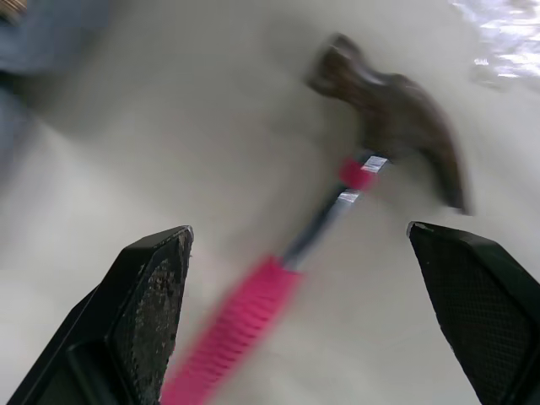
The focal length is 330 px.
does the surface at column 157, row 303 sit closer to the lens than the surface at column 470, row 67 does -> yep
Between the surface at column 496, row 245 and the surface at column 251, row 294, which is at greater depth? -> surface at column 251, row 294
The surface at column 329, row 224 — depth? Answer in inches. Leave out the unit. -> 4.8
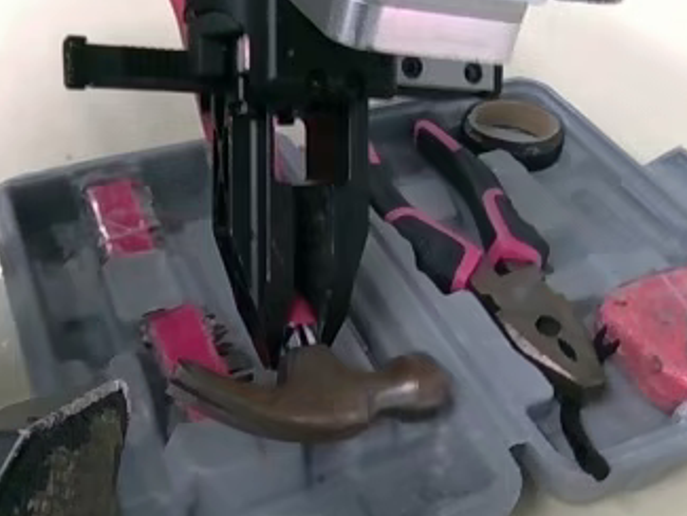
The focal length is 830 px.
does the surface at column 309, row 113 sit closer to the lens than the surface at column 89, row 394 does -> nope
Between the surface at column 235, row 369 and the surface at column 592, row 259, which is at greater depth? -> surface at column 592, row 259
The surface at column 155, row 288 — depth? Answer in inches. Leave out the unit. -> 10.8
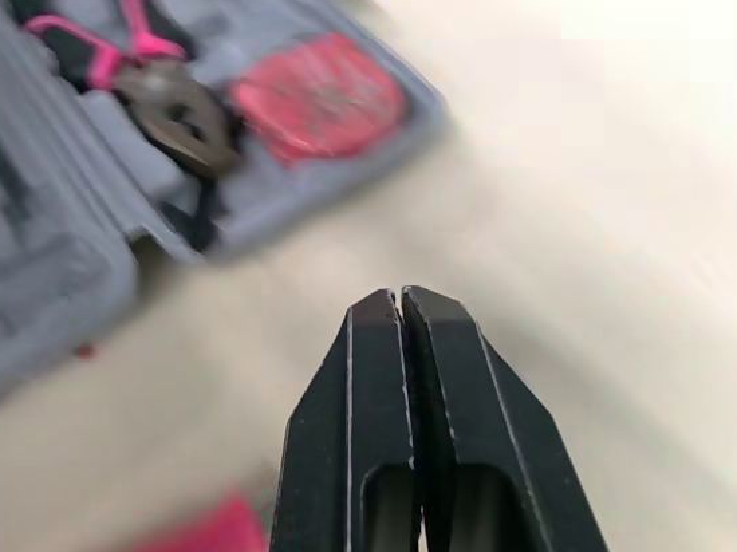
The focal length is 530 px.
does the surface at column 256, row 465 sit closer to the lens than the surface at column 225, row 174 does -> yep
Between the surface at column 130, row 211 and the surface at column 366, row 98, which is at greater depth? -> surface at column 366, row 98
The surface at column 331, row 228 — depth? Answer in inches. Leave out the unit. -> 7.2
